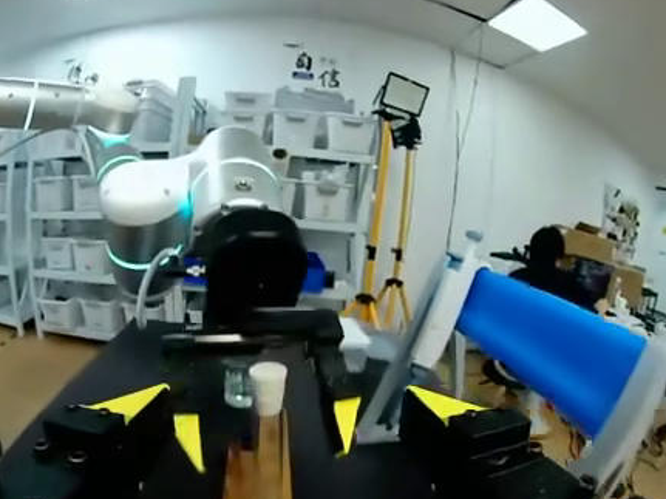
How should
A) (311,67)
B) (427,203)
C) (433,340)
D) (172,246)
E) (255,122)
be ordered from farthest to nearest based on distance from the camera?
(427,203) > (311,67) > (255,122) > (172,246) > (433,340)

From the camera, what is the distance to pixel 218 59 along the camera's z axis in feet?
6.90

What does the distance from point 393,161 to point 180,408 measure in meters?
2.45

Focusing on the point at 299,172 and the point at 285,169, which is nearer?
the point at 285,169

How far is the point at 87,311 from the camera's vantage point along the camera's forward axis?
67.75 inches

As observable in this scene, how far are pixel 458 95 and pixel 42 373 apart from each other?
12.291ft

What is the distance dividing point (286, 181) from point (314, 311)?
5.149ft

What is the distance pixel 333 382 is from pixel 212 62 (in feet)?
8.53

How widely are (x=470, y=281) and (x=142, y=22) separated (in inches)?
119.96

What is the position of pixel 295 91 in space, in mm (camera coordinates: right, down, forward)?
(-245, -1187, 2240)

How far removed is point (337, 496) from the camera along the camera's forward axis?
0.29 metres

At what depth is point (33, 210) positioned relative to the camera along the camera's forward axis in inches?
60.84

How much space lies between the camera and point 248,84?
7.144 feet

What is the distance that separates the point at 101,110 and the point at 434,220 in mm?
2470

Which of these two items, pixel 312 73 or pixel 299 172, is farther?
pixel 312 73

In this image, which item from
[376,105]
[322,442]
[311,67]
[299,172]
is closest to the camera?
[322,442]

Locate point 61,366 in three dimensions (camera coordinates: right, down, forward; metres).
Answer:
(-1.695, 0.719, 1.421)

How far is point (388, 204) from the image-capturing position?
247.1 centimetres

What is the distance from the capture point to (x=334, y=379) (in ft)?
0.70

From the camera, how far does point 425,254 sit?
2.62 meters

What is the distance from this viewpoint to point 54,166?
1845 millimetres

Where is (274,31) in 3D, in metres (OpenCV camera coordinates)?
(-0.396, -1.739, 2.139)
